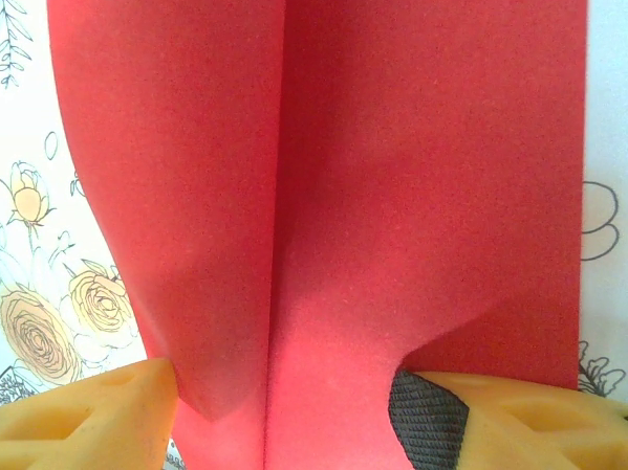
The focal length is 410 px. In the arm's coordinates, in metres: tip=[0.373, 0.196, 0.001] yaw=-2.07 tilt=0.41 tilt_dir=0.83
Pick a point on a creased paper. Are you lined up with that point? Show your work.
Creased paper: pixel (375, 156)
Going straight down, the gripper lands at: (300, 374)
Error right in the image: about 0.016 m
Error up in the image: about 0.052 m
Image right, in the arm's axes = (cos(yaw), sin(yaw)) = (cos(-2.07), sin(-2.07)) = (-0.479, -0.878)
Image up, in the arm's axes = (-sin(yaw), cos(yaw)) = (0.878, -0.479)
Move = error right * image right + error up * image up = 0.016 * (-0.479, -0.878) + 0.052 * (0.878, -0.479) = (0.038, -0.039) m
Target = tip + move = (0.373, 0.196) + (0.038, -0.039) = (0.411, 0.157) m
Distance to move = sqrt(0.038^2 + (-0.039)^2) = 0.054 m
Lined up (within 0.02 m)? 0.054 >= 0.02, so no
